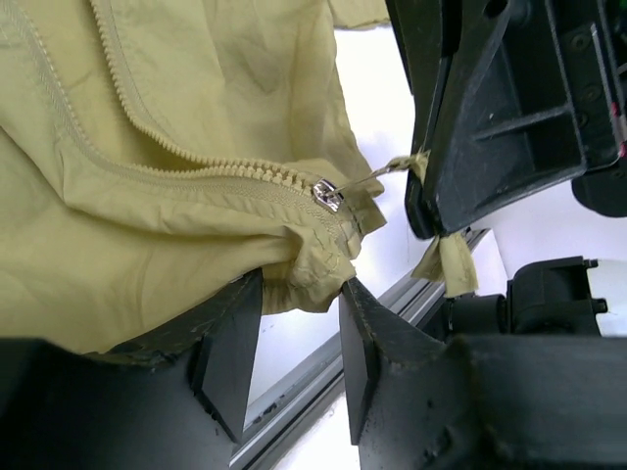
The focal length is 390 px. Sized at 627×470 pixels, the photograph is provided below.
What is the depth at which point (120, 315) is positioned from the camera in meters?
0.160

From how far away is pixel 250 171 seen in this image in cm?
13.4

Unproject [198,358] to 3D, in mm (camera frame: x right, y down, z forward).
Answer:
(-22, 23, 75)

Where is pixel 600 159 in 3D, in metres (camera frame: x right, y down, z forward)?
(0.106, -0.029, 0.141)

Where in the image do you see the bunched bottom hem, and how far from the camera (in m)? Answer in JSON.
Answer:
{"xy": [313, 258], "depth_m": 0.128}

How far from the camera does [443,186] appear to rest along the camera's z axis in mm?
105

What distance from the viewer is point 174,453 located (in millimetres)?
69

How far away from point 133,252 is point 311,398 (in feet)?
0.533

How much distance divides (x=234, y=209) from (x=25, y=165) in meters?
0.095

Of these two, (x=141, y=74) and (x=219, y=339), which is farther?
(x=141, y=74)

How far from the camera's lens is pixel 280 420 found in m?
0.238

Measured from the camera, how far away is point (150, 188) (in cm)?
15.8

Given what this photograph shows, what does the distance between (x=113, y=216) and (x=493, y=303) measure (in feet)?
1.214

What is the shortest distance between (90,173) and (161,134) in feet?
0.141

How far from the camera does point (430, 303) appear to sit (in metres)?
0.413

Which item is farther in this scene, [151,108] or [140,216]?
[151,108]

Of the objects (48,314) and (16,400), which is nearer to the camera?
(16,400)

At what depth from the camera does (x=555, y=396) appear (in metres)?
0.031
